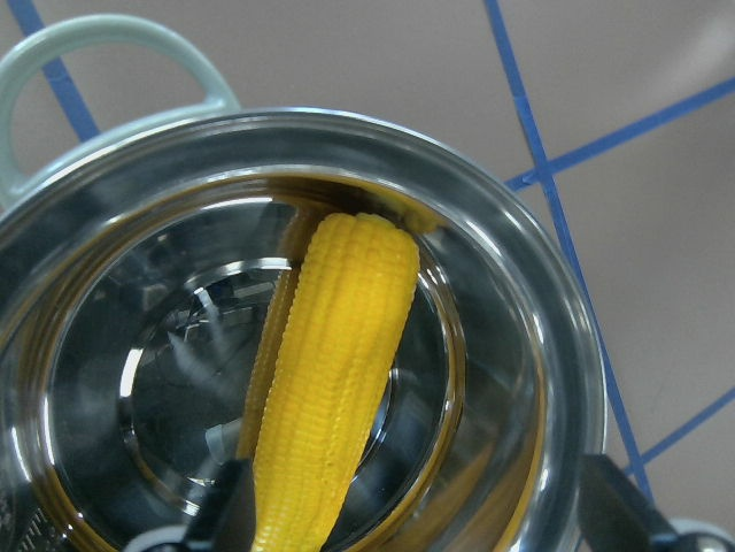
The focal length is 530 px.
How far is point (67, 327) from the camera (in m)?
0.21
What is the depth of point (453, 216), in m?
0.20
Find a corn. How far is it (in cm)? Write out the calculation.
Position in the image: (353, 298)
Endpoints: (275, 372), (379, 400)
Size in pixels = √((379 - 275)² + (400 - 372)²) = 108 px
Actual size ≈ 4.6 cm
Distance from the camera = focal length × actual size / size in pixels = 530 × 4.6 / 108 = 22.6 cm
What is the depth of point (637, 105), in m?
0.37
